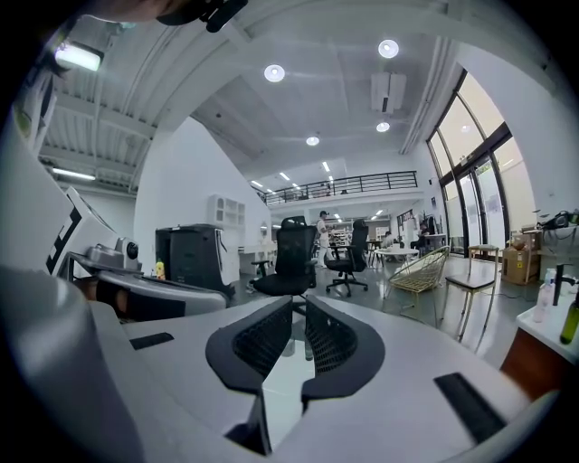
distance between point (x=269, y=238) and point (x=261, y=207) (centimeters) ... 109
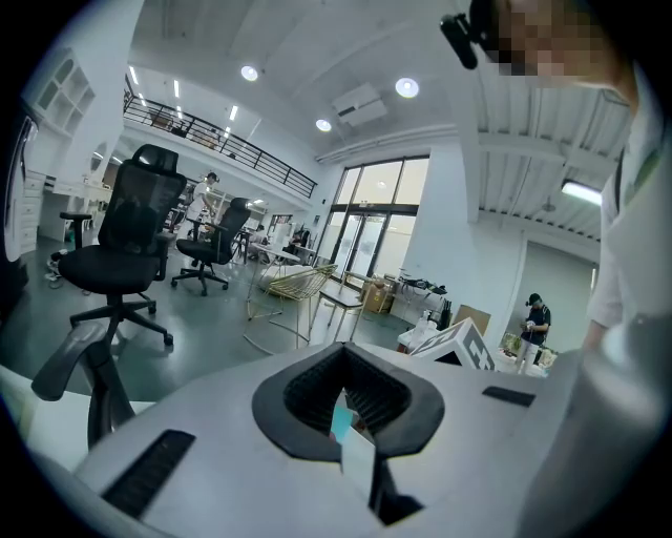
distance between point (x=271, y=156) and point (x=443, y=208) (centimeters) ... 532
